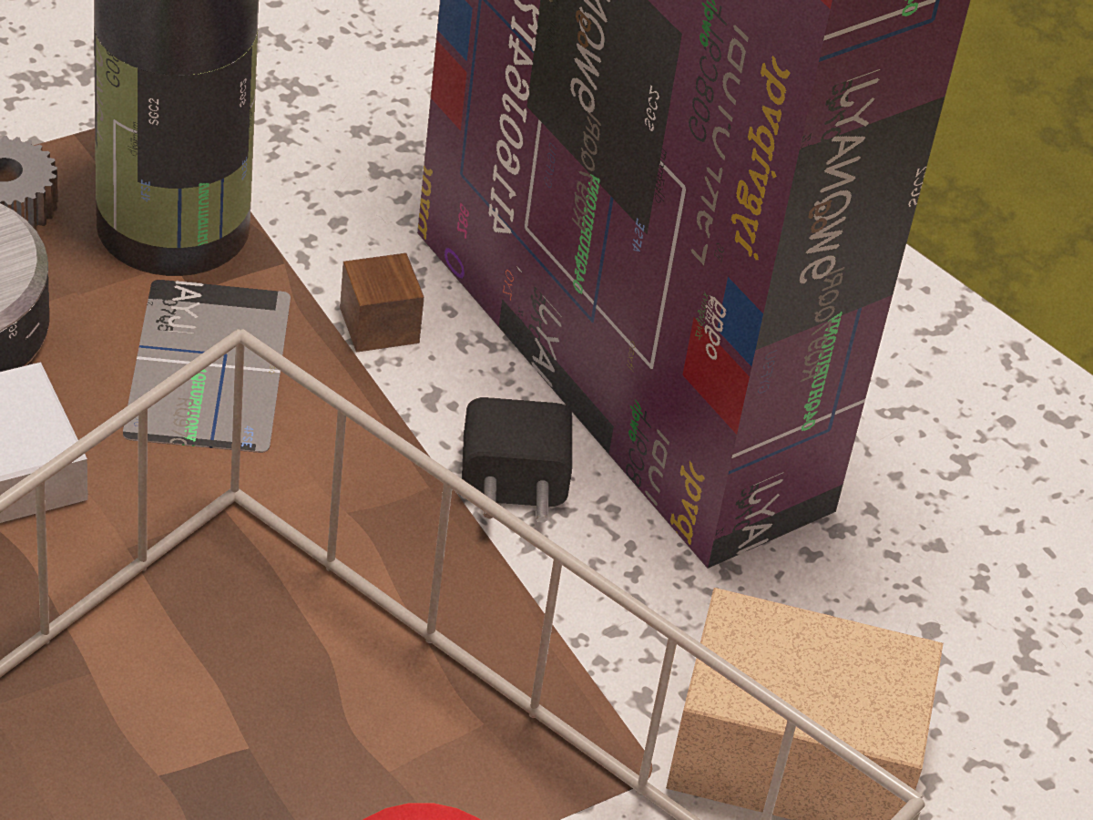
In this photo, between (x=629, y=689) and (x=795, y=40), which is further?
(x=629, y=689)

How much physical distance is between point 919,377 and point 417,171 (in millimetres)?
222

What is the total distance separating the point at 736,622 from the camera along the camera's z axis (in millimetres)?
947

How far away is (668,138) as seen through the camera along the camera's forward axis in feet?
3.095

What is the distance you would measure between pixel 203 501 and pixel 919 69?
308 mm

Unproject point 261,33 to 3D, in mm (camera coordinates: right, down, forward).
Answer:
(-122, -161, 1210)

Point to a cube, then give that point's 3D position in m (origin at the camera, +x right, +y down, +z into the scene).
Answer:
(381,302), at (-0.062, -0.041, 1.065)

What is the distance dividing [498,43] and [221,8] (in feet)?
0.330

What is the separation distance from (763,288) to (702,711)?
0.139 metres

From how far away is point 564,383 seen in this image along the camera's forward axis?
1.066 m

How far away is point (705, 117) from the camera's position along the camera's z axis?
920 millimetres

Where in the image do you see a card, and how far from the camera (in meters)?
[209,394], 1.055 meters

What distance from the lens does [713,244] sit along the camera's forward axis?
3.090 ft

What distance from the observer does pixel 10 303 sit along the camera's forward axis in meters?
1.029

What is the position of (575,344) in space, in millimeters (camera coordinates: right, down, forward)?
(11, -24, 1049)

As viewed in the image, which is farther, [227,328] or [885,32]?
[227,328]

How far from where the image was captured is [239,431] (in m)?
0.994

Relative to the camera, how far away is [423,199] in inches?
43.89

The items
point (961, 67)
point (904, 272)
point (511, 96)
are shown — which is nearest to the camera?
point (511, 96)
